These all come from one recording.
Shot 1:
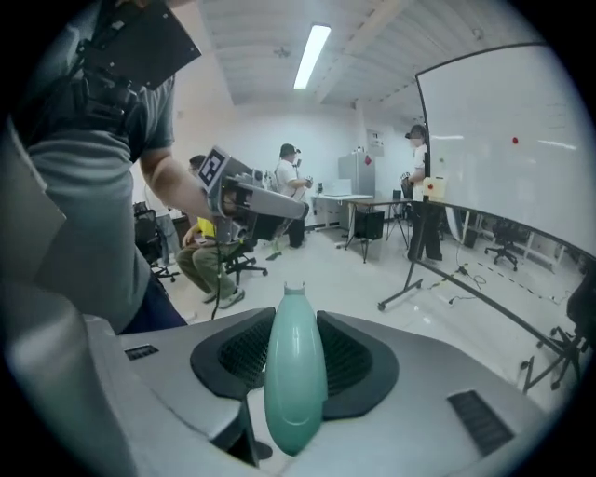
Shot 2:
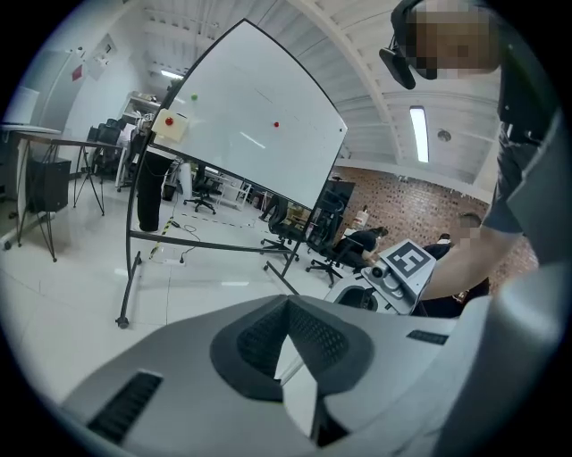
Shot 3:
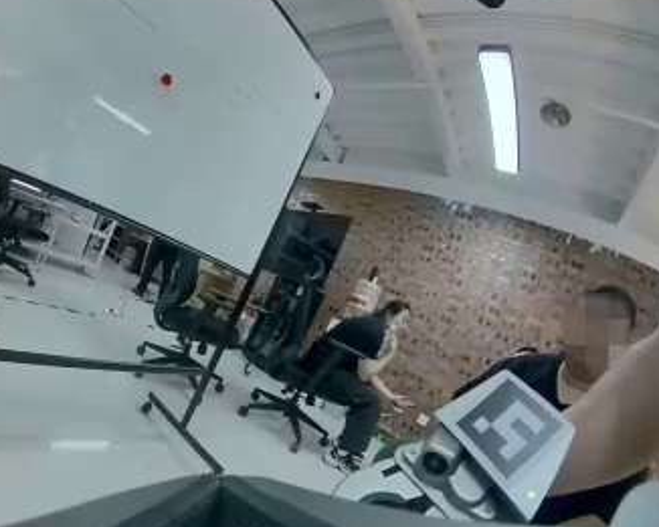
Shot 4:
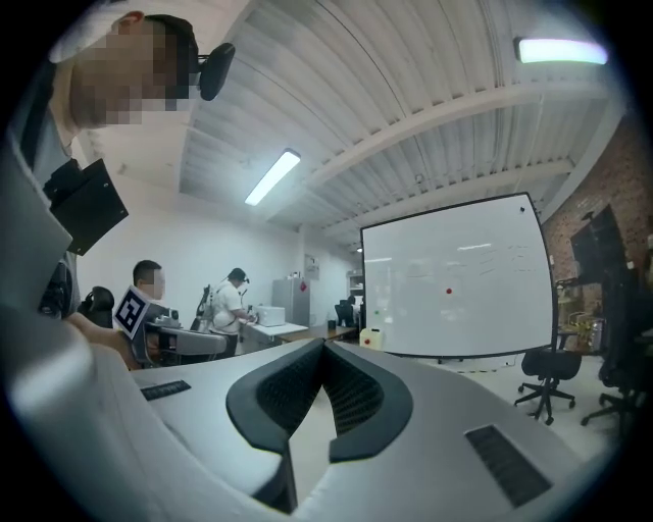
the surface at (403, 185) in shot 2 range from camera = 284 cm
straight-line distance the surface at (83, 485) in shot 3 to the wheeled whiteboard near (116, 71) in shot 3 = 143 cm
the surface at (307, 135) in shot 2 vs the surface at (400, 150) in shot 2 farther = the surface at (400, 150) in shot 2
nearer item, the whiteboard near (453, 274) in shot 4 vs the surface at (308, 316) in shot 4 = the whiteboard near (453, 274) in shot 4
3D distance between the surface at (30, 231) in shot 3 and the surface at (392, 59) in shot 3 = 400 cm
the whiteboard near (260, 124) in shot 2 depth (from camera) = 74 cm
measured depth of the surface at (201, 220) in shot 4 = 269 cm
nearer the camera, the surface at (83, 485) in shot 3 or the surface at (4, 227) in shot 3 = the surface at (83, 485) in shot 3
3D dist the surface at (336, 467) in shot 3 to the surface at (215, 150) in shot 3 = 226 cm
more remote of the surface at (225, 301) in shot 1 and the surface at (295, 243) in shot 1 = the surface at (295, 243) in shot 1
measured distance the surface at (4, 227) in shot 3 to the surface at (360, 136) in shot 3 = 457 cm
